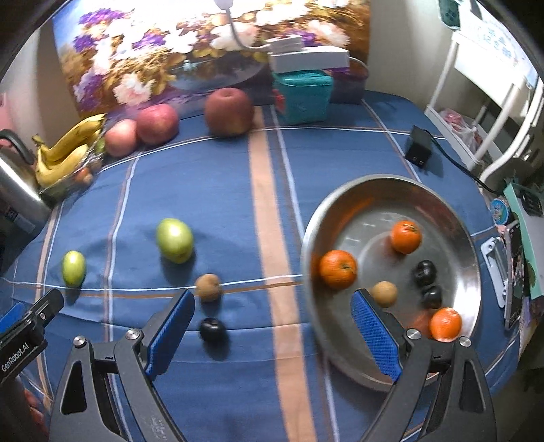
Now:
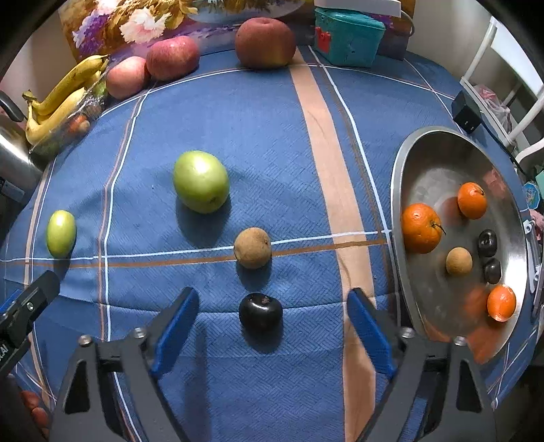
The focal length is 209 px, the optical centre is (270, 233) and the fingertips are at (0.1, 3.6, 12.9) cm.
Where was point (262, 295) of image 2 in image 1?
[213, 319]
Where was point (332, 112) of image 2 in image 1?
[275, 177]
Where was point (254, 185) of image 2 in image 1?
[212, 243]
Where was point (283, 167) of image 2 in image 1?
[233, 229]
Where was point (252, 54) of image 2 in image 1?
[217, 126]
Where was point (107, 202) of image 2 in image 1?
[110, 249]
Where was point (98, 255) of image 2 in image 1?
[104, 288]
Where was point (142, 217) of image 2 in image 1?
[136, 262]
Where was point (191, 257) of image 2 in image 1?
[170, 292]
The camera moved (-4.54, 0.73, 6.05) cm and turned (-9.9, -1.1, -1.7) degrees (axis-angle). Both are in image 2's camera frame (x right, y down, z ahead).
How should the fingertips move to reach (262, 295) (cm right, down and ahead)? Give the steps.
Same point in image 1: (213, 319)
Lens distortion: too large to triangulate
Depth by eye ≈ 12.4 cm
Right of the camera = (x - centre x) * depth / focal length = (262 - 270) * 12.4 / 209 = -0.5 cm
Down from the camera = (y - centre y) * depth / focal length = (295 - 233) * 12.4 / 209 = 3.7 cm
Offset = (right, down, depth) - fingertips = (-0.5, 3.7, 12.4) - (0.1, 3.6, 12.9) = (-0.6, 0.1, -0.5) cm
Is that point where the fingertips would close? yes
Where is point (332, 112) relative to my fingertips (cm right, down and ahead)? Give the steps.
Same point in image 1: (275, 177)
Lens distortion: too large to triangulate
Depth by eye ≈ 17.0 cm
Right of the camera ≈ 5.9 cm
Down from the camera ≈ -11.6 cm
Offset = (right, down, depth) - fingertips = (5.9, -11.6, 17.0) - (0.1, 3.6, 12.9) = (5.8, -15.2, 4.1) cm
Is that point where the fingertips would close? no
